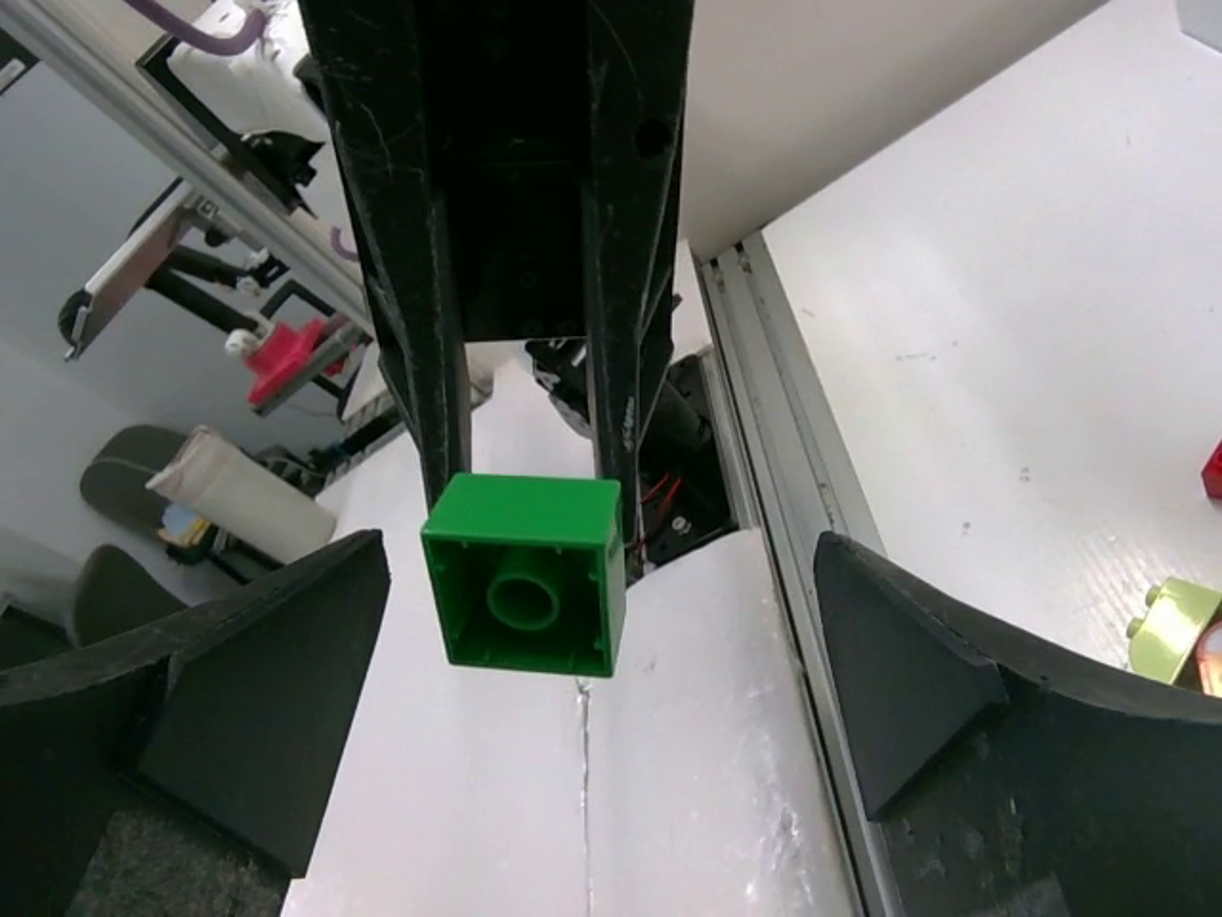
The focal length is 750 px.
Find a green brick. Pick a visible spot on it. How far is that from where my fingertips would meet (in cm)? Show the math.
Where the fingertips would meet: at (598, 549), depth ≈ 14.9 cm
Green brick: at (524, 553), depth ≈ 12.6 cm
Forward = object depth - fingertip depth = 12.6 - 14.9 = -2.3 cm
Right of the fingertips ≈ -1.2 cm
Down from the fingertips ≈ -0.2 cm
Total distance = sqrt(forward^2 + right^2 + down^2) = sqrt((-2.3)^2 + (-1.2)^2 + (-0.2)^2) = 2.6 cm
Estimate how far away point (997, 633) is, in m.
0.093
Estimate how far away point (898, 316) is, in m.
0.528
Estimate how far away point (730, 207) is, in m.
0.752
